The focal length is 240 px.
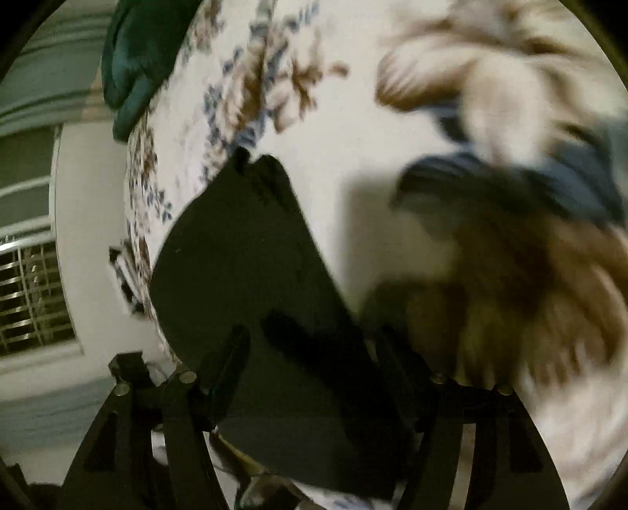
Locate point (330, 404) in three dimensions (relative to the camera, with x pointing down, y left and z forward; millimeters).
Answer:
(88, -10, 135)

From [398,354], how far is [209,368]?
0.075 metres

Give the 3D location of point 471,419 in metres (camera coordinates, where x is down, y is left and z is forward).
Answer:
(0.051, -0.052, 0.055)

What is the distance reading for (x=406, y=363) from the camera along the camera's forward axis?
0.265 ft

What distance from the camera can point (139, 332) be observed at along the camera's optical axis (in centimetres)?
82.3

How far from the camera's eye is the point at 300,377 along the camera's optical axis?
0.480 ft

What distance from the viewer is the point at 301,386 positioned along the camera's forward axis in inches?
5.77

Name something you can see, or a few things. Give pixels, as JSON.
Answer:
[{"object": "bedspread", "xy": [353, 156]}, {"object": "green cloth", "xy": [133, 66]}, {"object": "window blind", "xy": [31, 297]}]

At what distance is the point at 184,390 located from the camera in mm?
65

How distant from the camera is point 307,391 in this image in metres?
0.144

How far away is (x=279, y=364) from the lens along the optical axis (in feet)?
0.509

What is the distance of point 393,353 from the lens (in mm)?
88

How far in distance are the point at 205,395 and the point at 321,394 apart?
0.294 ft
